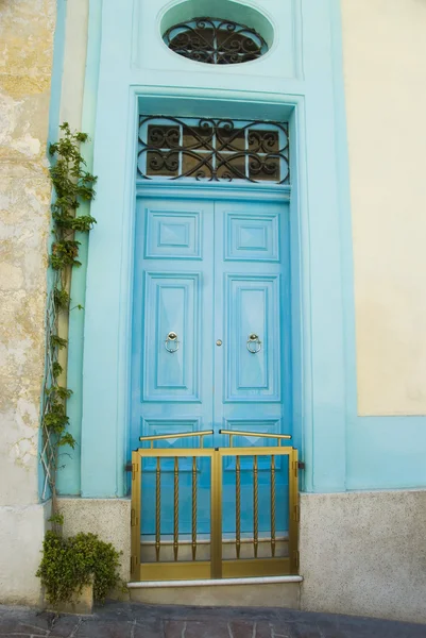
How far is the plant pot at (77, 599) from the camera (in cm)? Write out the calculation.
Opposite edges: (53, 609), (93, 581)
Actual span ≈ 30.3 cm
Span in pixels = √((93 - 53)² + (609 - 581)²) = 49 px
Focal length ≈ 520 px
Distance from the camera = focal length × actual span / span in pixels = 520 × 30.3 / 49 = 321.6 cm
